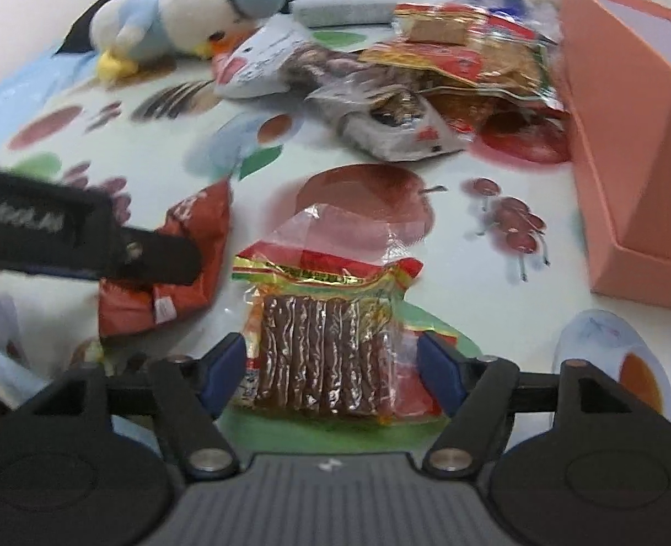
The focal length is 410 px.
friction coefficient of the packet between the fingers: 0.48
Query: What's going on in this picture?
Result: A gripper with two dark blue-tipped fingers is positioned around a packet of brown strips on a fruit-patterned table, with more snack packets, a plush toy and a pink box-like object around it.
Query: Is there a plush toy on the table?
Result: Yes, there's a blue and white plush toy at the top left.
Query: pixel [567, 310] further from lens than the jerky packet at pixel [325, 344]
Return a boolean.
Result: True
Query: How far is pixel [568, 153] from me, looking through this camera?
Result: Its depth is about 10.6 inches.
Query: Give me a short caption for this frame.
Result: A black gripper closes in on a clear-fronted snack packet on a fruit-print tablecloth.
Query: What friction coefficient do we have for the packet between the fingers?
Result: 0.48
Query: Give me the depth of pixel [590, 43].
Result: 8.4 inches.
Query: Can you measure pixel [632, 222] to the jerky packet at pixel [325, 344]?
Result: Best guess: 5.7 inches.
